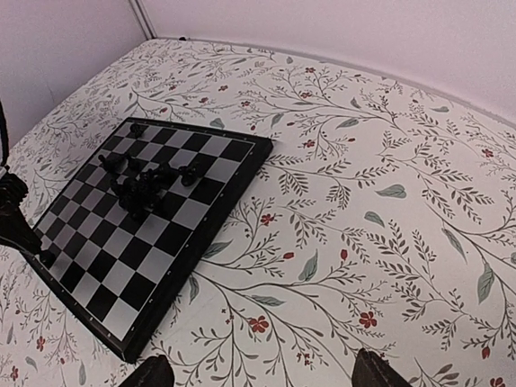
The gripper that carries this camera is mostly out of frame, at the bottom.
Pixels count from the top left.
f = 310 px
What about the board near <147, 270>, within 90 millimeters of the jaw tips? Yes or no?
No
